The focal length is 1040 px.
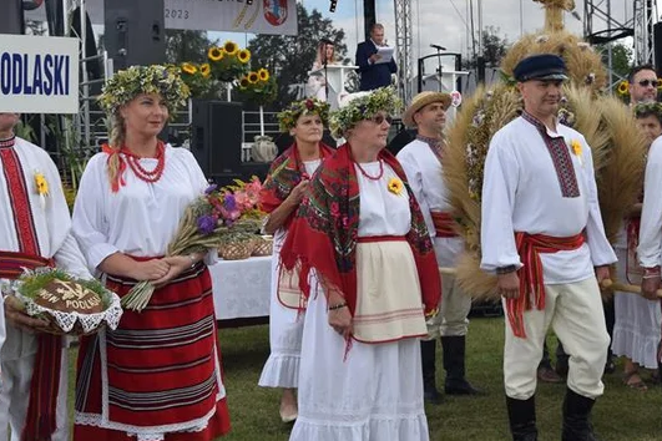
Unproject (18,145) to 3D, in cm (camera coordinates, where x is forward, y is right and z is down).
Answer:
(386, -114, -28)

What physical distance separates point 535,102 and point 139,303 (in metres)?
2.23

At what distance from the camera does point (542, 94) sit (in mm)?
5007

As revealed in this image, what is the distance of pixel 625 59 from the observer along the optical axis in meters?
18.4

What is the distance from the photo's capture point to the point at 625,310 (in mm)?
6886

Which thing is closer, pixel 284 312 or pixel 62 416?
pixel 62 416

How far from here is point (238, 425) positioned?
20.2 feet

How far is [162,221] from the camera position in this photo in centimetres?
402

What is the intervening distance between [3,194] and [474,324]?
6159 millimetres

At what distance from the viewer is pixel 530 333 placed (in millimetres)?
5009

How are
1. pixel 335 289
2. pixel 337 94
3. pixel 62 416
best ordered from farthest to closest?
pixel 337 94
pixel 335 289
pixel 62 416

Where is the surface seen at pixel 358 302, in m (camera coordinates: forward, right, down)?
(4.71, 0.13, 0.37)

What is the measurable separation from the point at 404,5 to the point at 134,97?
54.2 feet

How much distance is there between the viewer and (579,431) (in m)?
5.24

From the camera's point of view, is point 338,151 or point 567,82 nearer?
point 338,151

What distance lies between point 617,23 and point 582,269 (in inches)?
499

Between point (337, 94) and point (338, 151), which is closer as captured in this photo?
point (338, 151)

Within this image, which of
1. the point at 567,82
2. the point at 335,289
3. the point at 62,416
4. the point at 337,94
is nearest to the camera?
the point at 62,416

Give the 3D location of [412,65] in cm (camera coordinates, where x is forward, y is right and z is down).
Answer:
(1986, 156, -298)

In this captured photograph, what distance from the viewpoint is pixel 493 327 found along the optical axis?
9.13 meters

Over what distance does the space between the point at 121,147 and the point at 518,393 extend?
7.61 ft

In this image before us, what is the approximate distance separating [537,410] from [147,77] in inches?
132

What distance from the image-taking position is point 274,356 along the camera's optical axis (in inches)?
241
